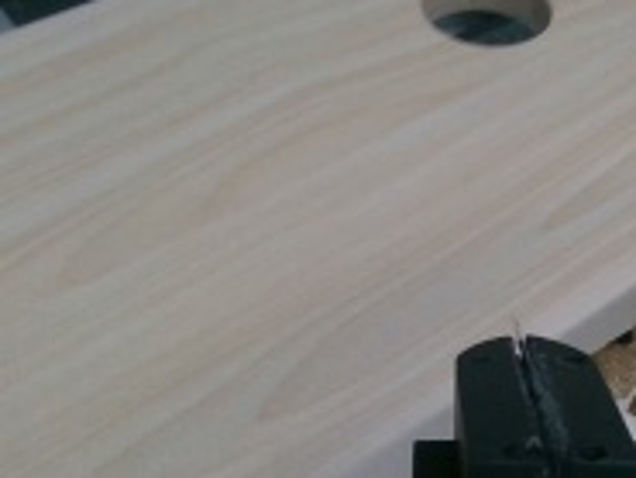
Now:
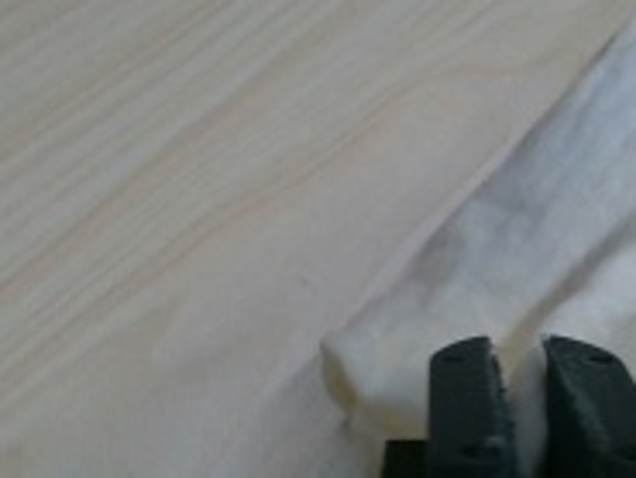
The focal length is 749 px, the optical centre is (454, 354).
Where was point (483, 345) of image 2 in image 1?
moved
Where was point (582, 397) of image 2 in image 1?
on the gripper
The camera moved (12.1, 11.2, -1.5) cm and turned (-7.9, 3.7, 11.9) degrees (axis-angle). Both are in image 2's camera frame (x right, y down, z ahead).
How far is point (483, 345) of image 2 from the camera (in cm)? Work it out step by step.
Match in image 1: it moved, so can't triangulate
Depth ~ 10.8 cm
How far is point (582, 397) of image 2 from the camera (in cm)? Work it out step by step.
Match in image 1: it moves with the camera, so can't triangulate
Depth ~ 9.0 cm
